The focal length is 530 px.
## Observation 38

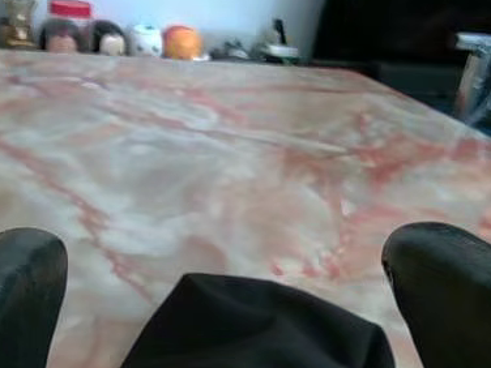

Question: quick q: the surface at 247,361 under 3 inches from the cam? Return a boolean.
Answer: False

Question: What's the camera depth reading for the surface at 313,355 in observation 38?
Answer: 7.6 inches.

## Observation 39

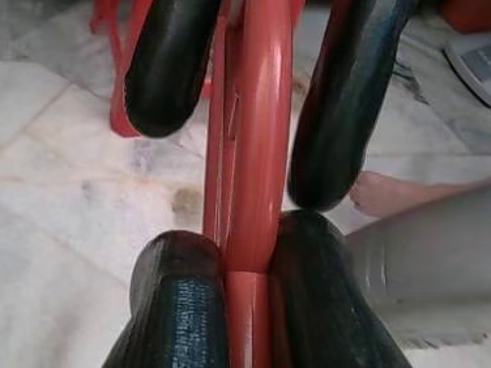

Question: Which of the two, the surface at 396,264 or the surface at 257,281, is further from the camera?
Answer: The surface at 396,264.

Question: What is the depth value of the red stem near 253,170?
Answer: 3.4 inches.

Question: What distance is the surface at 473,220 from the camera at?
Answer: 12.0 inches.

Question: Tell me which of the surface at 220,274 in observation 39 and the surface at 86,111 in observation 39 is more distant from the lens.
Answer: The surface at 86,111 in observation 39.

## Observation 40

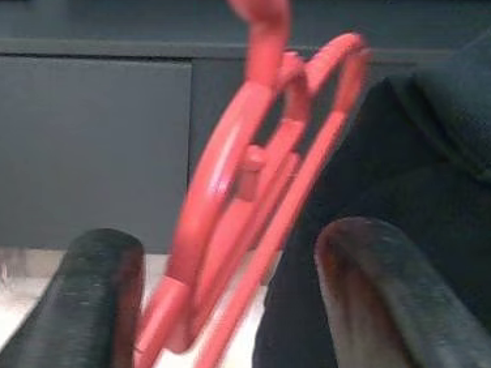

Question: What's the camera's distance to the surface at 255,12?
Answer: 3.6 inches.

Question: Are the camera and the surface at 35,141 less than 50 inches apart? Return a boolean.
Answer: True

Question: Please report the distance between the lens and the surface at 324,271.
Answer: 4.0 inches.

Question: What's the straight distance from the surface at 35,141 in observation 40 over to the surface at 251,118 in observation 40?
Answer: 23.7 inches.

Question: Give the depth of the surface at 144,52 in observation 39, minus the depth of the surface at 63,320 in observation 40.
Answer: 1.6 inches.

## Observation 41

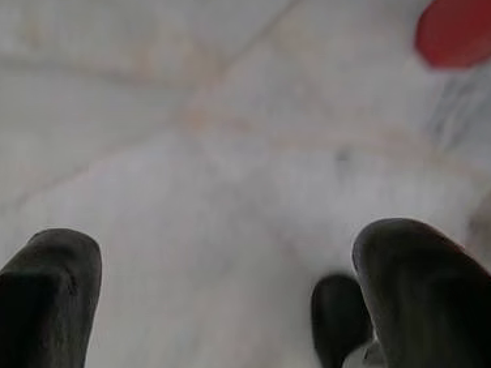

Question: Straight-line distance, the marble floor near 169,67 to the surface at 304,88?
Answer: 6.4 inches.

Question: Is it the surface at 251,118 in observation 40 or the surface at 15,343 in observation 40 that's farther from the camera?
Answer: The surface at 251,118 in observation 40.

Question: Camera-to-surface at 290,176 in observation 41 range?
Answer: 24.9 inches.

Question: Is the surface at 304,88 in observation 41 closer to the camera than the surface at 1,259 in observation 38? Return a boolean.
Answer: False

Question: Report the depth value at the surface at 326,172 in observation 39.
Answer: 4.2 inches.

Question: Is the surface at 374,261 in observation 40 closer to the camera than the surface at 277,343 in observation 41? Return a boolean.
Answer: True

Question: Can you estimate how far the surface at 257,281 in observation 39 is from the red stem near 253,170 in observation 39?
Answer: 0.7 inches.

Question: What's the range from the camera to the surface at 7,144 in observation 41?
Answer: 25.1 inches.

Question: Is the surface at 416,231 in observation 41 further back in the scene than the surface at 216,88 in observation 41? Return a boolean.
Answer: False

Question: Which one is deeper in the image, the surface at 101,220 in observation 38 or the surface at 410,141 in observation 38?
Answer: The surface at 410,141 in observation 38.

